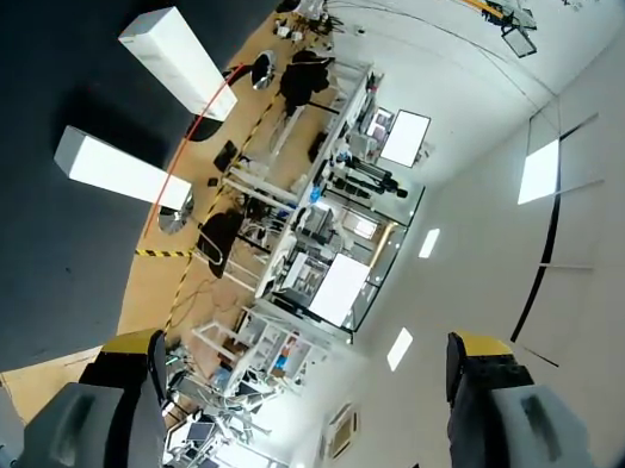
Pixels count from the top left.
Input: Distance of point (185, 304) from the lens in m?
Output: 2.34 meters.
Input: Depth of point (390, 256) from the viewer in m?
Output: 5.87 meters.
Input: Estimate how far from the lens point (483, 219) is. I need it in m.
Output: 2.65 meters.
